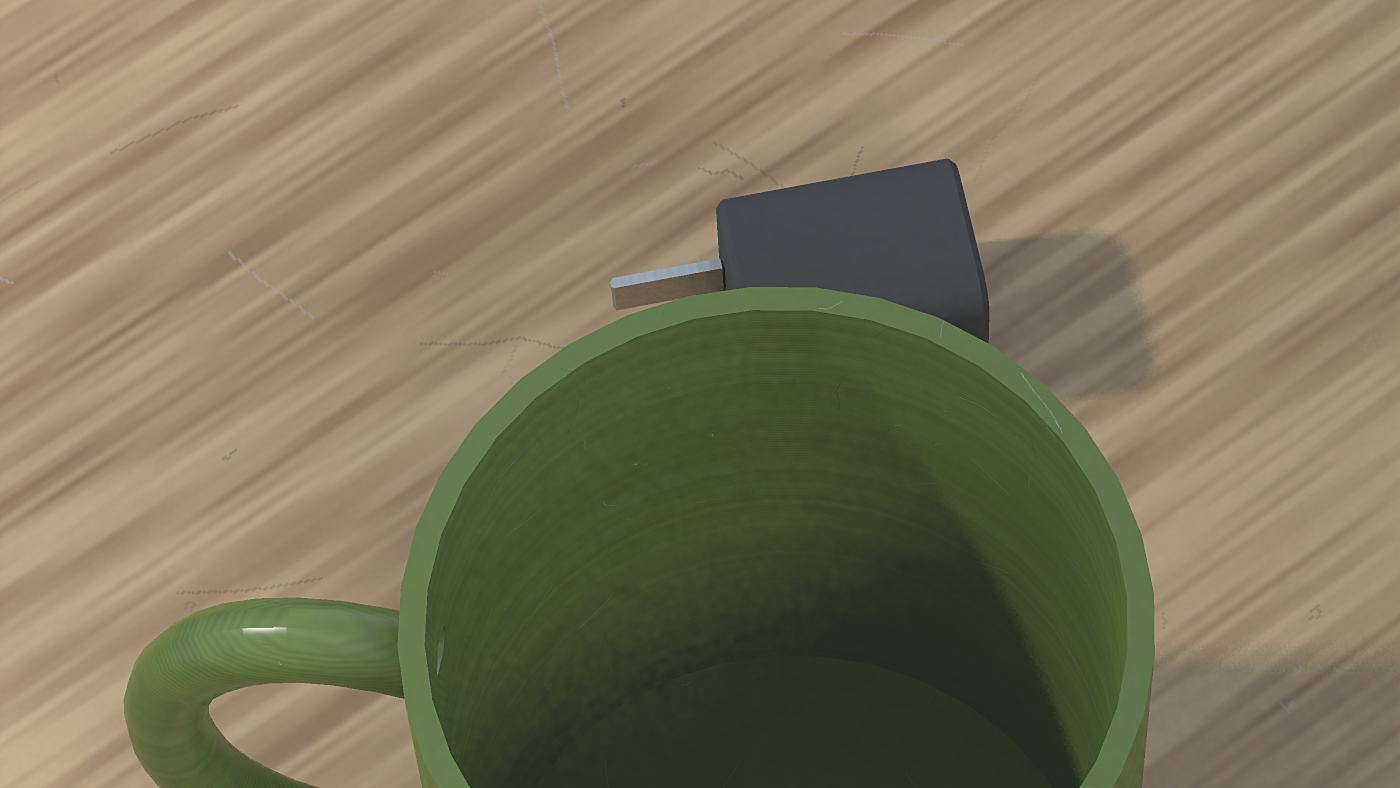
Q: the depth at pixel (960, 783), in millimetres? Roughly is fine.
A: 694 millimetres
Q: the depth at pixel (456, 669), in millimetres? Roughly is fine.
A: 633 millimetres
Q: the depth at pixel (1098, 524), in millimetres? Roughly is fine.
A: 611 millimetres
